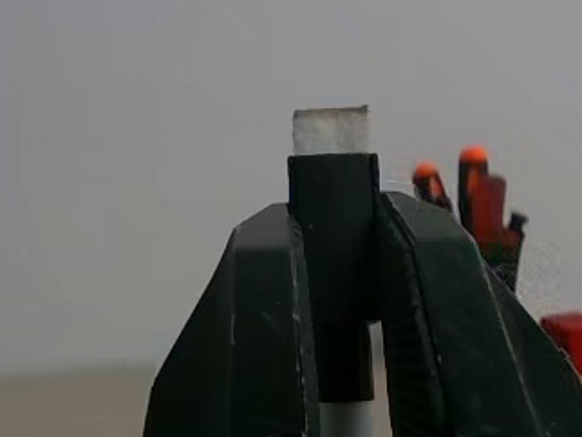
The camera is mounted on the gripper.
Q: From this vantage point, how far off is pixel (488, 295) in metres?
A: 0.072 meters
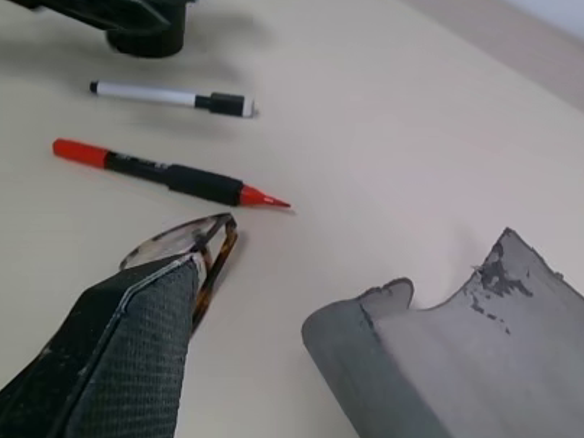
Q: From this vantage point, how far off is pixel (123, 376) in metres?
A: 0.070 meters
